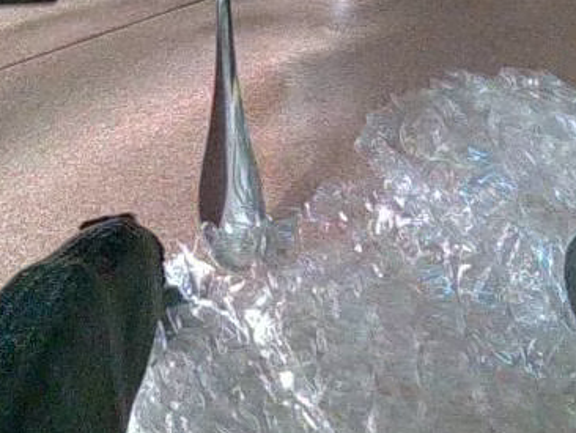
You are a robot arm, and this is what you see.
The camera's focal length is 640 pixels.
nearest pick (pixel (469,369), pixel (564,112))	pixel (469,369)
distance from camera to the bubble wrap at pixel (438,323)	11.1 cm
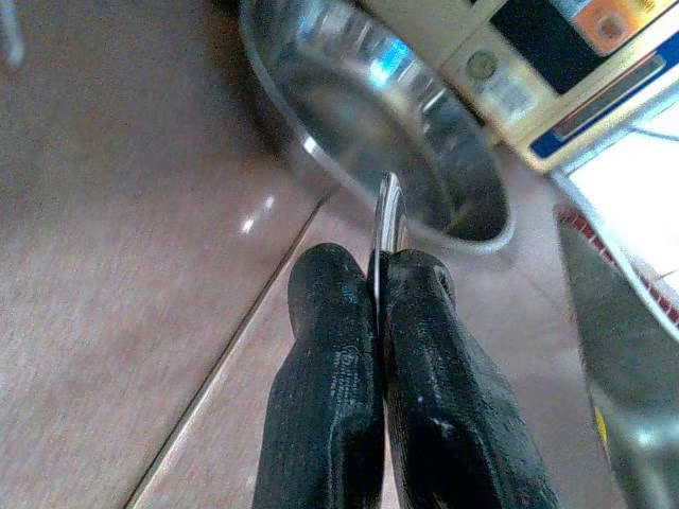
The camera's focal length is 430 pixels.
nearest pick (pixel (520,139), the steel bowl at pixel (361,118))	the steel bowl at pixel (361,118)
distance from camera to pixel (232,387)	11.0 cm
